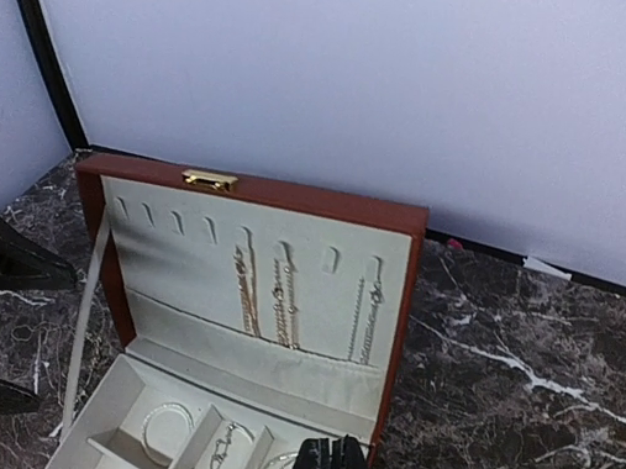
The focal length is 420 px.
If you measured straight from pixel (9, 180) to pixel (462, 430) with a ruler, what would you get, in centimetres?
Around 82.4 centimetres.
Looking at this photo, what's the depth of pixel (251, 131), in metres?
I'd say 0.560 metres.
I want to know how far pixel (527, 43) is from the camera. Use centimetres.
Roughly 32.7 centimetres.
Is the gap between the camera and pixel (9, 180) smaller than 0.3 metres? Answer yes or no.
no
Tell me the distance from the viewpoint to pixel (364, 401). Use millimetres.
Close to 277 millimetres.
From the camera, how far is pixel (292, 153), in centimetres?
I'd say 55.2 centimetres.
